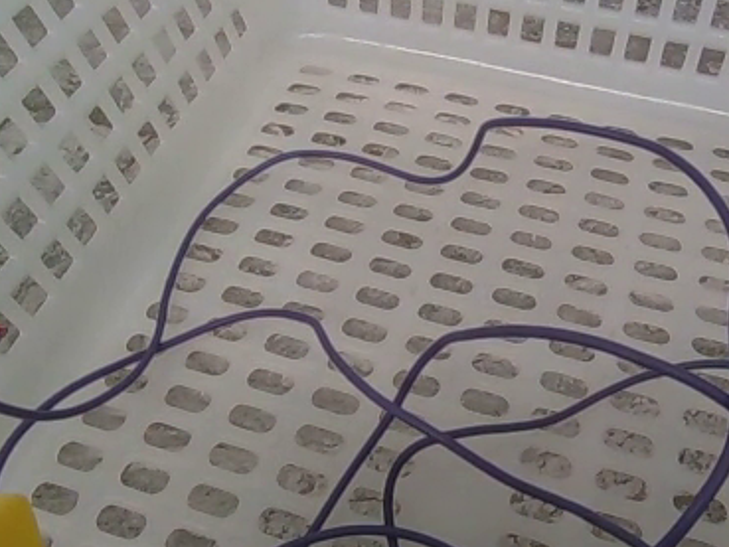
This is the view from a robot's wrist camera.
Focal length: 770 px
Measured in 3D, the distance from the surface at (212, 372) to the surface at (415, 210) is 6.7 centimetres.
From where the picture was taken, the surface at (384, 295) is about 18.9 centimetres away.
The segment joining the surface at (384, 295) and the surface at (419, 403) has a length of 3.0 centimetres.
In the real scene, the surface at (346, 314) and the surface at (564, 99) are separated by 9.7 centimetres, point to point.
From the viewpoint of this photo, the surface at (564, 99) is 22.5 centimetres away.
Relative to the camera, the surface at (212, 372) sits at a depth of 17.9 centimetres.
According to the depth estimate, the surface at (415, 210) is 20.5 centimetres from the camera.
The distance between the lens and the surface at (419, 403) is 17.1 centimetres.
